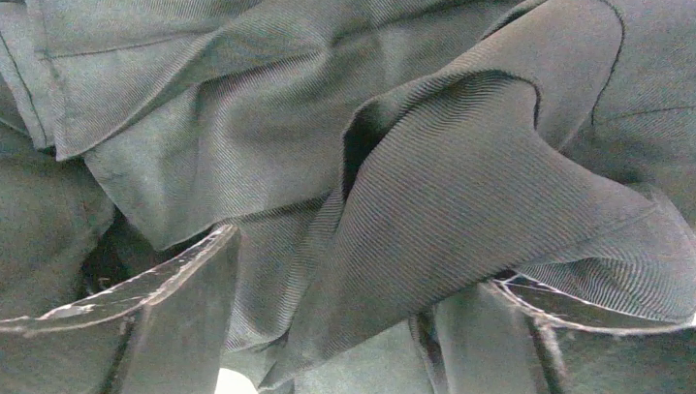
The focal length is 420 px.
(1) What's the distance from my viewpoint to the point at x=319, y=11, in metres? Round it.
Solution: Estimated at 0.17 m.
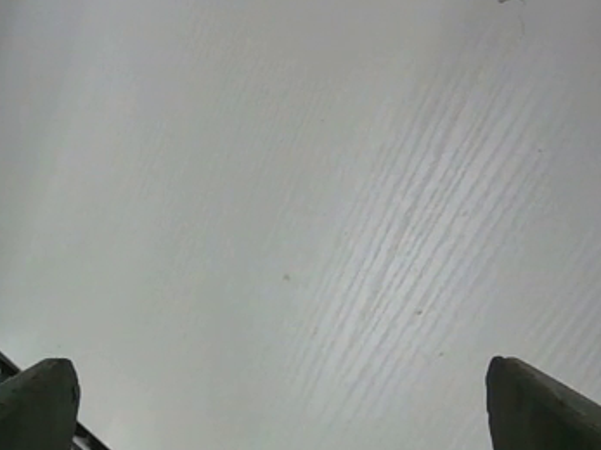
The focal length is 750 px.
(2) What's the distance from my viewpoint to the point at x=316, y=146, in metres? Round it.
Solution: Estimated at 0.36 m.
